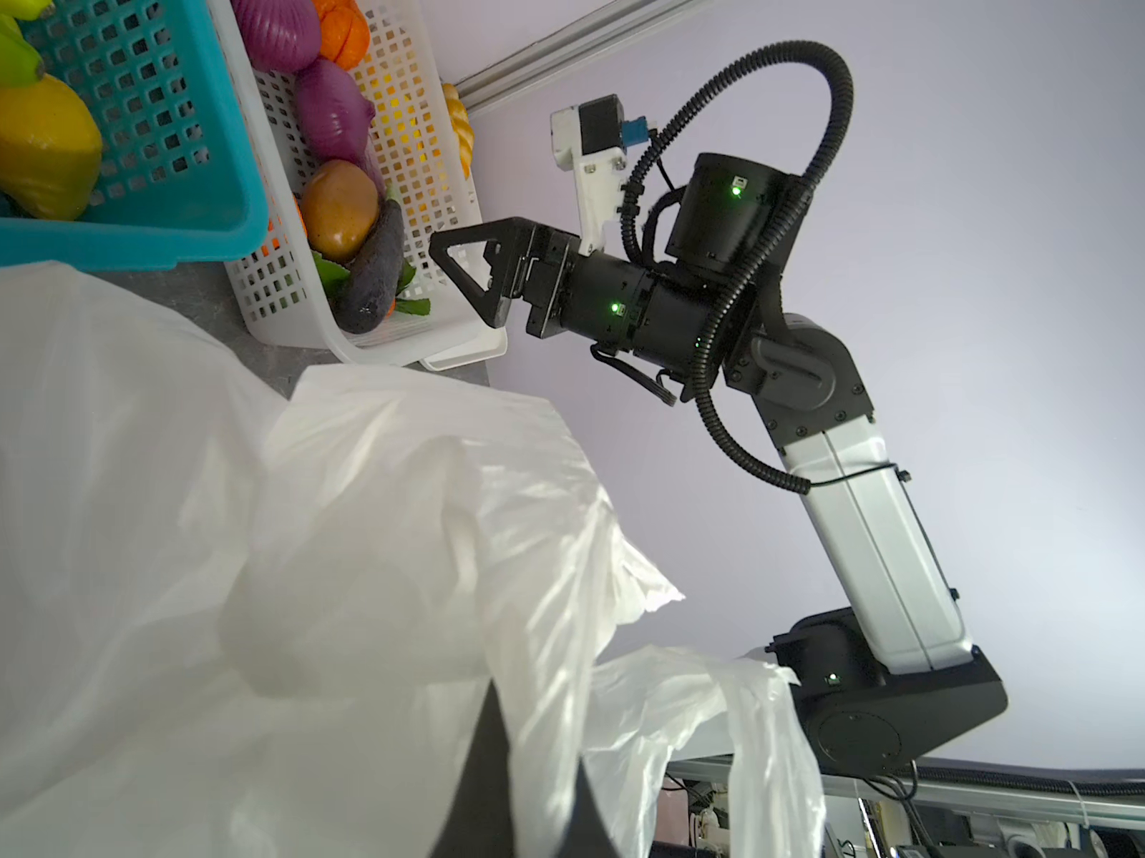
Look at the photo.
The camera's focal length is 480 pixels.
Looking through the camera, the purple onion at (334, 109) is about 40.0 cm away.
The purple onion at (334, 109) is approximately 6.3 cm in width.
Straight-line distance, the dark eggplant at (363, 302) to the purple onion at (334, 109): 15.8 cm.
